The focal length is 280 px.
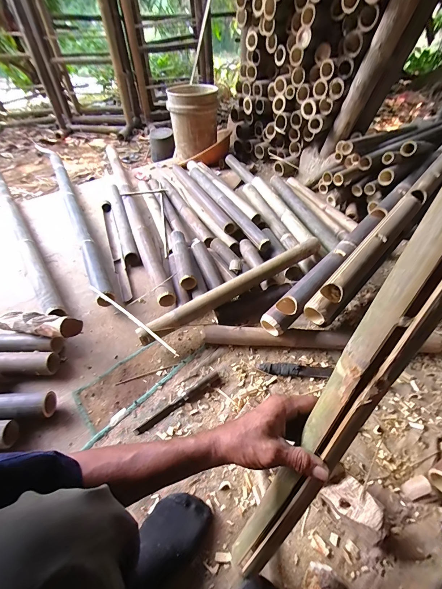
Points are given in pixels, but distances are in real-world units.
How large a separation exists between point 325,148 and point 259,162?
1.271 ft

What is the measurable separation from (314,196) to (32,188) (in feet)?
6.163

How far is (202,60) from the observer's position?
7.532 feet

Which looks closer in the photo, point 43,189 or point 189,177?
point 189,177

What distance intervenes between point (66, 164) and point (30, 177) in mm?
311

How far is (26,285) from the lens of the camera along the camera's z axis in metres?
1.008

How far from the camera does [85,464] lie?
1.095 ft

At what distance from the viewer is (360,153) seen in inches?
45.82

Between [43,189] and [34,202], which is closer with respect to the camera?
[34,202]

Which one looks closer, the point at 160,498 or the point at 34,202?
the point at 160,498

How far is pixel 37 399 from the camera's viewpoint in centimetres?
66.5

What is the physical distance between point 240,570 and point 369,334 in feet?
1.528

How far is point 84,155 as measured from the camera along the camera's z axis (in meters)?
2.208

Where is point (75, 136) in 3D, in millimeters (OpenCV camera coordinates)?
(-1228, -1341, 2374)

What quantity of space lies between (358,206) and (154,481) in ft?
4.192

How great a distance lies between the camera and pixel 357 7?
101.2 centimetres

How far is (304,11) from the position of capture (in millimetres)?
1095

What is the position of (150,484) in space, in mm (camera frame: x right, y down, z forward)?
(-87, 234, 345)

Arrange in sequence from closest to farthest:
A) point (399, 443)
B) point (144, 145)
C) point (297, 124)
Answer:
1. point (399, 443)
2. point (297, 124)
3. point (144, 145)

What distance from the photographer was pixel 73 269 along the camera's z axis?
1089 mm

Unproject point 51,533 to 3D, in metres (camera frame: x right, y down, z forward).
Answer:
(-0.110, 0.155, 0.183)

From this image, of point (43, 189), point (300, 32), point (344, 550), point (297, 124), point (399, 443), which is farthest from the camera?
point (43, 189)

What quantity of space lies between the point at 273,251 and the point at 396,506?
0.781 metres
